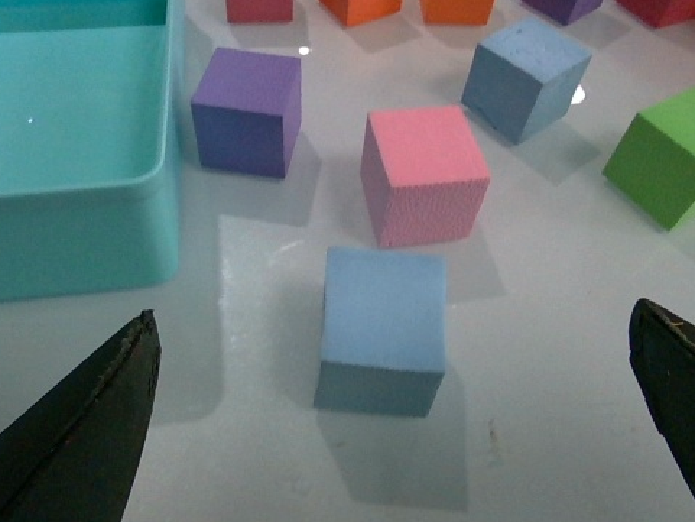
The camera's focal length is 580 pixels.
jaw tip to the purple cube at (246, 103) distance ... 26.3 cm
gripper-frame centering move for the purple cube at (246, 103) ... 5.6 cm left, 6.3 cm down
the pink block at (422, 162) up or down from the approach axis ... down
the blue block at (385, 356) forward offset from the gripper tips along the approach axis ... 10.2 cm
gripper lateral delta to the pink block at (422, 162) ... 4.7 cm right
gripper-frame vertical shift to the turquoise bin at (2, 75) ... 8.2 cm down
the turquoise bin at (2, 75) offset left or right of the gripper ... 26.2 cm left
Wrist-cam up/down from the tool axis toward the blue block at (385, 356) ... down
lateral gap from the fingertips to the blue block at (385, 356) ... 1.8 cm right
